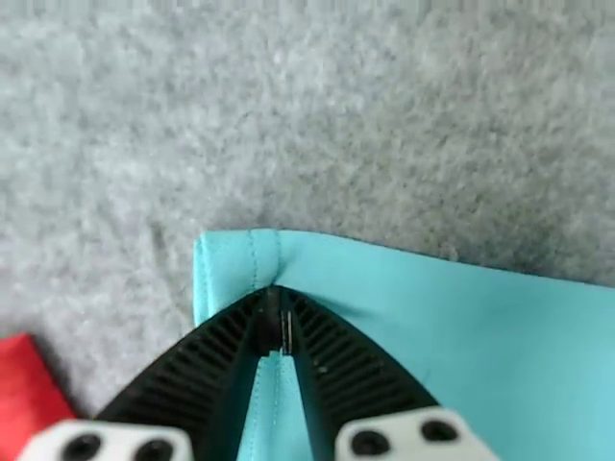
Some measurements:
How far from the camera would you say pixel x=274, y=370 is?
A. 26 mm B. 123 mm C. 57 mm
B.
farther from camera: pixel x=198, y=427 than pixel x=569, y=314?
A. Yes B. No
B.
please estimate depth for pixel x=548, y=305
A. 120 mm B. 210 mm
A.
How far is it from pixel x=274, y=370 over to pixel x=548, y=305?
A. 281 mm B. 183 mm C. 119 mm D. 77 mm
D.
Pixel x=164, y=409 — depth?
A. 82 mm B. 149 mm
A.
